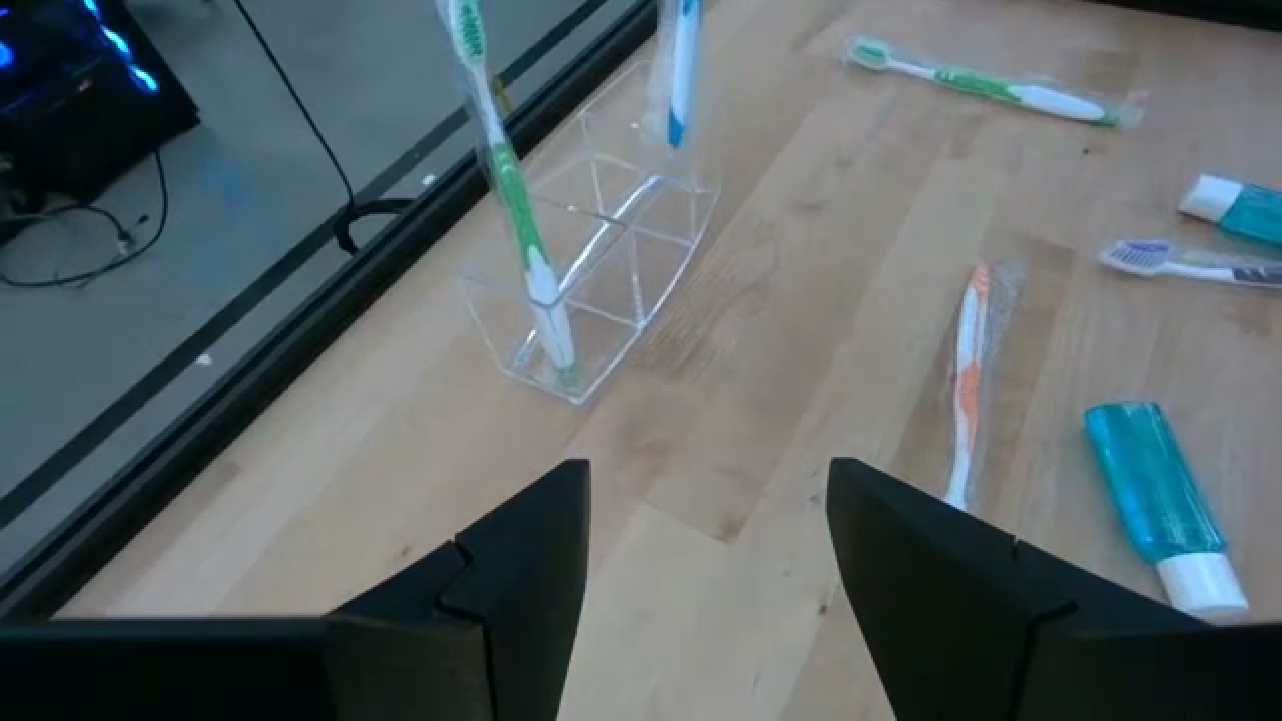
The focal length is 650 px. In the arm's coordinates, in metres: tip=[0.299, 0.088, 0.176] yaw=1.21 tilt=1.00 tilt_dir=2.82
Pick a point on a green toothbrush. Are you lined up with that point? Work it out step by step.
Green toothbrush: at (511, 201)
Spot straight below the gripper: (698, 696)
Error right in the picture: about -0.081 m
Error up in the picture: about 0.200 m
Picture right, in the arm's axes = (cos(yaw), sin(yaw)) = (cos(1.21), sin(1.21)) = (0.353, 0.936)
Picture up, in the arm's axes = (-sin(yaw), cos(yaw)) = (-0.936, 0.353)
Move = error right * picture right + error up * picture up = -0.081 * (0.353, 0.936) + 0.200 * (-0.936, 0.353) = (-0.216, -0.005) m
Goal = tip + move = (0.299, 0.088) + (-0.216, -0.005) = (0.083, 0.083) m
Distance to move = sqrt((-0.216)^2 + (-0.005)^2) = 0.216 m
Lined up (within 0.02 m)? 0.216 >= 0.02, so no
